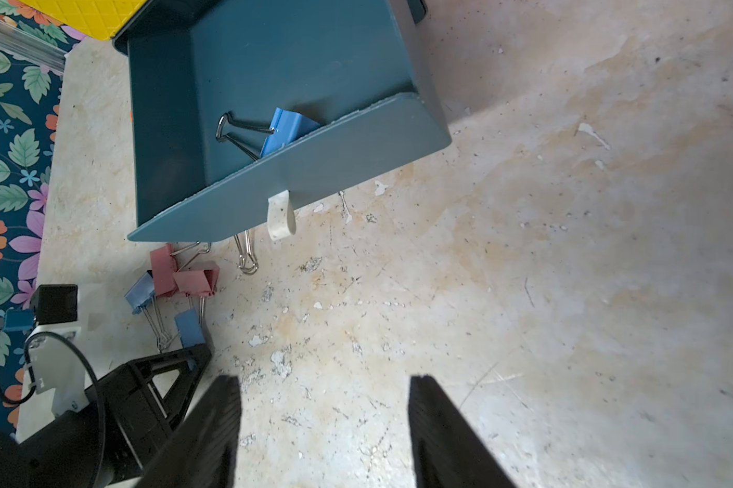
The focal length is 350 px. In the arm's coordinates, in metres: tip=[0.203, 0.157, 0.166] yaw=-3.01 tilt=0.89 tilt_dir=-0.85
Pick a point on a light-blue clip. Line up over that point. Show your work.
Light-blue clip: pixel (290, 129)
Going straight down, the gripper lands at: (462, 335)
Offset right in the image ≈ -0.059 m
Offset up in the image ≈ 0.108 m
Image right, in the arm's axes = (cos(yaw), sin(yaw)) = (cos(-3.01), sin(-3.01)) = (-0.991, -0.131)
Image up, in the arm's axes = (-sin(yaw), cos(yaw)) = (0.131, -0.991)
Move = offset right × image right + offset up × image up = -0.059 × (-0.991, -0.131) + 0.108 × (0.131, -0.991) = (0.073, -0.099) m
New position = tip + move = (0.203, 0.157) + (0.073, -0.099) = (0.276, 0.058) m
Length of the move = √(0.073² + (-0.099)²) = 0.123 m
Already lined up (within 0.02 m)? 0.123 ≥ 0.02, so no
